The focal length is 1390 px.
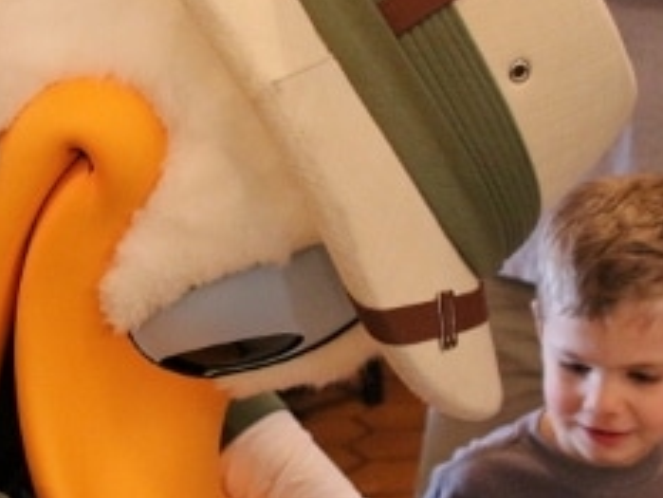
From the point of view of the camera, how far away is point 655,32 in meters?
1.73

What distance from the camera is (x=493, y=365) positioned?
0.89m

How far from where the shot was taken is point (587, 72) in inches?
31.8

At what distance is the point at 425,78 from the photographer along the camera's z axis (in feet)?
2.53

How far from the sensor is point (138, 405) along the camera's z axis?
2.87ft

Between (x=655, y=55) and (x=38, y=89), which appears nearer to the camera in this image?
(x=38, y=89)

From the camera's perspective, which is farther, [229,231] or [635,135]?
[635,135]

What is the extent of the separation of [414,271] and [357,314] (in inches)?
2.9

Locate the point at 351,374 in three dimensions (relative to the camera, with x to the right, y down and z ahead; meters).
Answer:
(0.01, 0.08, 0.92)

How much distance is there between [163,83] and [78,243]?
10 centimetres

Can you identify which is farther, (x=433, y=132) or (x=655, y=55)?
(x=655, y=55)

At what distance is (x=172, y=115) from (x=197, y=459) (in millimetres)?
268

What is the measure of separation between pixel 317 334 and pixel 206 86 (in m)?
0.18

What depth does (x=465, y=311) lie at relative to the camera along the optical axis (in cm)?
83

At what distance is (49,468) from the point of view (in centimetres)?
82

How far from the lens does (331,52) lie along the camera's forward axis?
757 millimetres

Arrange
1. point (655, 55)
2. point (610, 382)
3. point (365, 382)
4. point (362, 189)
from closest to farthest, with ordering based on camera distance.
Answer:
point (362, 189) < point (610, 382) < point (655, 55) < point (365, 382)

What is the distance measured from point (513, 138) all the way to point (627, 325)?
62cm

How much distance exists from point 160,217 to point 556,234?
0.74 metres

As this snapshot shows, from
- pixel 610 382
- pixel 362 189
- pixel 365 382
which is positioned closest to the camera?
pixel 362 189

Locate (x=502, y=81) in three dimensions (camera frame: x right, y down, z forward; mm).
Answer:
(93, -92, 782)

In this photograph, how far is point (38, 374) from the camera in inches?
31.5

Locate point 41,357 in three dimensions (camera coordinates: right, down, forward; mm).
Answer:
(-170, 63, 800)
